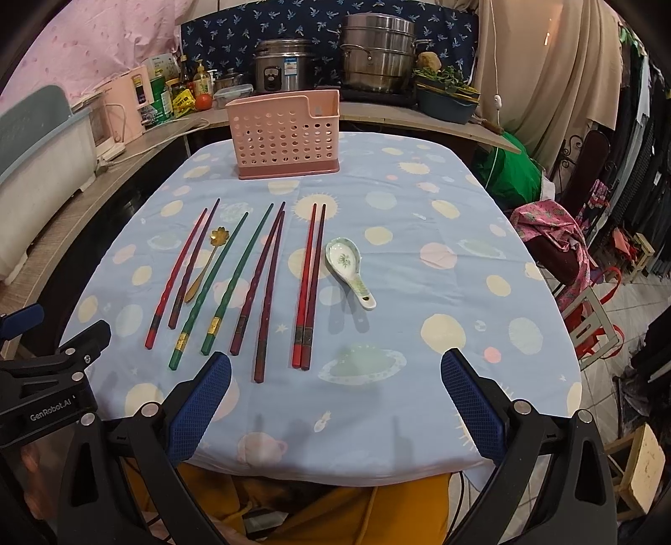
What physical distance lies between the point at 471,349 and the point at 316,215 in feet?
0.841

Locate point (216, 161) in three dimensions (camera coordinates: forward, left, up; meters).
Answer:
(0.494, 0.272, 0.270)

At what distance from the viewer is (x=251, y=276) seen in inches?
11.01

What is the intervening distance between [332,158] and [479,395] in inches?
17.02

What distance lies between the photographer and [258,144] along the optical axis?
0.378 metres

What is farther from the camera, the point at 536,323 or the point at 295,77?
the point at 295,77

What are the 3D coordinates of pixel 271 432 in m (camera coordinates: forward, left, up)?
(0.175, 0.052, -0.119)

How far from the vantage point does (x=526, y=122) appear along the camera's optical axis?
2.872 feet

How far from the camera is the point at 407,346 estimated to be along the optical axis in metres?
0.227

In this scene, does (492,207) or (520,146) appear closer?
(492,207)

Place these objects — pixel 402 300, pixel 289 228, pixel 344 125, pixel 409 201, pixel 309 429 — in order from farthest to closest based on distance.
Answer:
1. pixel 344 125
2. pixel 409 201
3. pixel 289 228
4. pixel 402 300
5. pixel 309 429

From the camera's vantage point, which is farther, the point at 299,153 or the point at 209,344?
the point at 299,153

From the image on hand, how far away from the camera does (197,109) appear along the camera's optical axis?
75.0 centimetres

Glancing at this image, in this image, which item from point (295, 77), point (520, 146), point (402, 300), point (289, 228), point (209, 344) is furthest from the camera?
point (520, 146)

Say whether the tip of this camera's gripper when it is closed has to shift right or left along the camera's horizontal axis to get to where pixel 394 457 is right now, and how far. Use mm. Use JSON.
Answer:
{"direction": "right", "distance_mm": 43}

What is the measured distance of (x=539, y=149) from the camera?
932 mm

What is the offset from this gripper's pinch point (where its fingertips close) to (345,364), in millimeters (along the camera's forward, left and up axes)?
(87, -6, -35)

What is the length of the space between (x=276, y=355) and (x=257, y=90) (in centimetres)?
104.8

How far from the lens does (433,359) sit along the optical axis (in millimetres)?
218

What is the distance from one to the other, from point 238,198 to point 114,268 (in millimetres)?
232

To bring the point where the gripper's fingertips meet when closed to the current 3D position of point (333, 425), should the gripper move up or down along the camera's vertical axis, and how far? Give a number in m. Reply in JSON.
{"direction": "down", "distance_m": 0.076}

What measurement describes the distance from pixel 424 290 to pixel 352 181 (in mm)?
234

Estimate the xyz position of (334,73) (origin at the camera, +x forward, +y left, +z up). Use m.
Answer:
(0.974, 0.014, 1.018)

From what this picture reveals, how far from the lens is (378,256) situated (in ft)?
0.984

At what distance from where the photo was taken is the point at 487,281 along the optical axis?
27.7 cm

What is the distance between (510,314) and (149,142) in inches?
32.99

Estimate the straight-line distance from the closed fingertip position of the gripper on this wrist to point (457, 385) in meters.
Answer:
0.061
